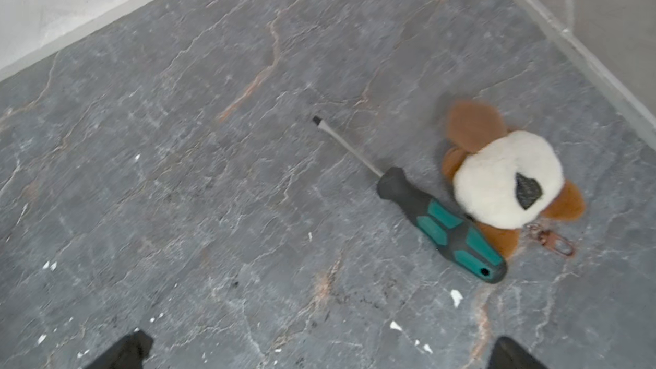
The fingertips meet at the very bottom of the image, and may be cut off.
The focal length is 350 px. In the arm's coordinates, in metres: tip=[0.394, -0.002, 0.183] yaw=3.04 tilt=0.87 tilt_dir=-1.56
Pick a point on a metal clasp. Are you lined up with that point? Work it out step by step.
Metal clasp: pixel (556, 241)
Where the gripper would land if lowered straight down: (360, 324)
Error right in the image ≈ 0.146 m
Error up in the image ≈ 0.055 m
Image right, in the arm's axes = (cos(yaw), sin(yaw)) = (cos(3.04), sin(3.04)) = (-0.995, 0.101)
Image up, in the arm's axes = (-sin(yaw), cos(yaw)) = (-0.101, -0.995)
Move = error right × image right + error up × image up = 0.146 × (-0.995, 0.101) + 0.055 × (-0.101, -0.995) = (-0.151, -0.040) m
New position = tip + move = (0.394, -0.002) + (-0.151, -0.040) = (0.243, -0.042) m
Distance to move = √((-0.151)² + (-0.040)²) = 0.156 m
Lined up (within 0.02 m)? 0.156 ≥ 0.02, so no
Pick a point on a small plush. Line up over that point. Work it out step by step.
Small plush: pixel (507, 180)
Where the gripper would land if lowered straight down: (360, 324)
Error right in the image ≈ 0.106 m
Error up in the image ≈ 0.087 m
Image right, in the arm's axes = (cos(yaw), sin(yaw)) = (cos(3.04), sin(3.04)) = (-0.995, 0.101)
Image up, in the arm's axes = (-sin(yaw), cos(yaw)) = (-0.101, -0.995)
Move = error right × image right + error up × image up = 0.106 × (-0.995, 0.101) + 0.087 × (-0.101, -0.995) = (-0.114, -0.076) m
New position = tip + move = (0.394, -0.002) + (-0.114, -0.076) = (0.280, -0.078) m
Distance to move = √((-0.114)² + (-0.076)²) = 0.137 m
Lined up already (within 0.02 m)? 0.137 ≥ 0.02, so no
